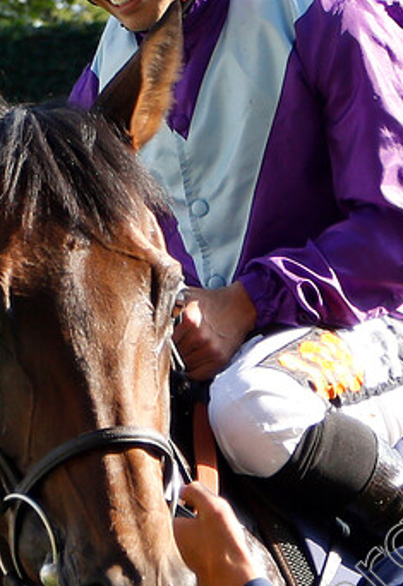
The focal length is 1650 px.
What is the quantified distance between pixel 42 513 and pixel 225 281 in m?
1.10

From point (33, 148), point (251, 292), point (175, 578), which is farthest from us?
point (251, 292)

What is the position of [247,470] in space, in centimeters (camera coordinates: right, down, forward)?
(7, 28, 262)

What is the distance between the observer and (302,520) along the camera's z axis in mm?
2727

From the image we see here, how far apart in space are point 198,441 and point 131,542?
0.67m

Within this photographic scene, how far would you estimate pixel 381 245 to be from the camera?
278cm

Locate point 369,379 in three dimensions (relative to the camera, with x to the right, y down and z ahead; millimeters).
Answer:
(295, 151, 2901)

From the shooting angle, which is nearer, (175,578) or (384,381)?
(175,578)

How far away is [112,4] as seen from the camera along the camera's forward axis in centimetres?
297

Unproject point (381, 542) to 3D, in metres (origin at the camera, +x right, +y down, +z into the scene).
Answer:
(0.30, 0.42, 2.76)

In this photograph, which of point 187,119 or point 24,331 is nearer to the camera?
point 24,331

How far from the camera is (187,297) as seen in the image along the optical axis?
2707 millimetres

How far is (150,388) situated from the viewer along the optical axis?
7.03ft

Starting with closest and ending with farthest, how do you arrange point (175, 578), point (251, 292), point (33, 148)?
point (175, 578)
point (33, 148)
point (251, 292)

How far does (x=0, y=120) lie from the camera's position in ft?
7.84

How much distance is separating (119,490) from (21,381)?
230mm

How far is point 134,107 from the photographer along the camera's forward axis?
99.6 inches

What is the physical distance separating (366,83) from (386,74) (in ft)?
0.16

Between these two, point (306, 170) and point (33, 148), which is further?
point (306, 170)

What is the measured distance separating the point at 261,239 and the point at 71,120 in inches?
27.3

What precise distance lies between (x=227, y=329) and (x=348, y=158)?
37 cm

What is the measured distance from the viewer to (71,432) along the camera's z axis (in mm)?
2046

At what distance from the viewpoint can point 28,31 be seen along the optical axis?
23187 mm
